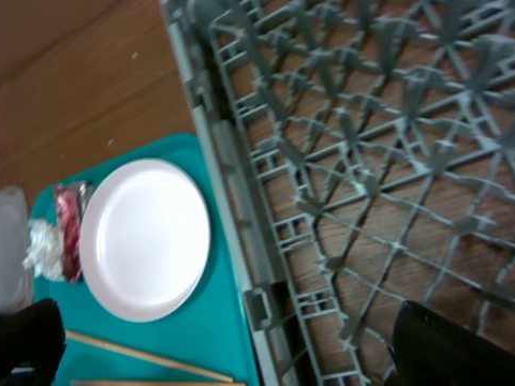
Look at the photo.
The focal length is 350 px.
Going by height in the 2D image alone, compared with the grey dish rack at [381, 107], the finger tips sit lower.
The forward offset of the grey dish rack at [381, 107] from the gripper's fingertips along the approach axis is 25.3cm.
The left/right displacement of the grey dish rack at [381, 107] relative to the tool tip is 14.1cm right.
